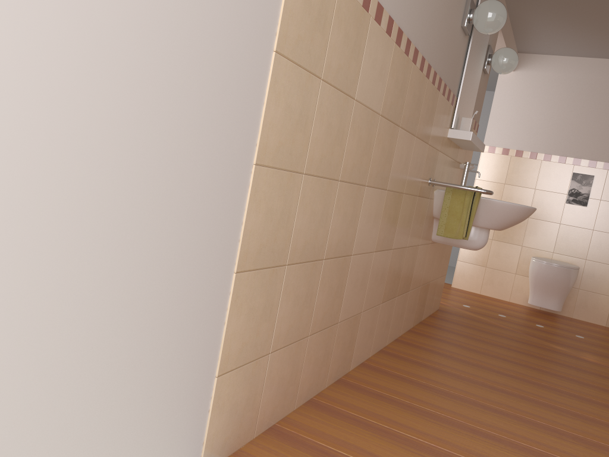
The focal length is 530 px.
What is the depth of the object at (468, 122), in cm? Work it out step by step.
Edges: (476, 110), (469, 131)
Real size ≈ 13.0 cm
Size in pixels = √((476 - 469)² + (131 - 110)²) = 22 px
Distance from the camera = focal length · real size / size in pixels = 530 · 13.0 / 22 = 313.2 cm
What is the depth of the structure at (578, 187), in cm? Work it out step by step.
Edges: (583, 174), (576, 204)
Real size ≈ 28.0 cm
Size in pixels = √((583 - 576)² + (204 - 174)²) = 31 px
Distance from the camera = focal length · real size / size in pixels = 530 · 28.0 / 31 = 478.7 cm
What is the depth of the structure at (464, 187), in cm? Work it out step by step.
Edges: (428, 181), (493, 192)
Real size ≈ 35.6 cm
Size in pixels = √((493 - 428)² + (192 - 181)²) = 66 px
Distance from the camera = focal length · real size / size in pixels = 530 · 35.6 / 66 = 285.9 cm
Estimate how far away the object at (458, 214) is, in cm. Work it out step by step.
Edges: (463, 189), (452, 238)
Real size ≈ 27.8 cm
Size in pixels = √((463 - 452)² + (238 - 189)²) = 50 px
Distance from the camera = focal length · real size / size in pixels = 530 · 27.8 / 50 = 294.7 cm
